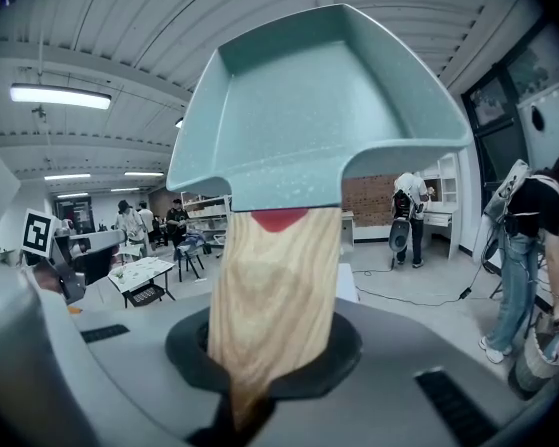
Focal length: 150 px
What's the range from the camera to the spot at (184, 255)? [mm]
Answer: Estimated at 2468 mm.
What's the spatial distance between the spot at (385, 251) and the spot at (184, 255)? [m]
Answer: Close to 3.940 m.
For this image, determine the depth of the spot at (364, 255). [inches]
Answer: Roughly 111.1 in.
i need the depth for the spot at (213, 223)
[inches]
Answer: I'd say 171.8 in.
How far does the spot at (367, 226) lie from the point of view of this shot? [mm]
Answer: Roughly 3434 mm from the viewpoint.
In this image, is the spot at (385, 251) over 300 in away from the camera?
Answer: no
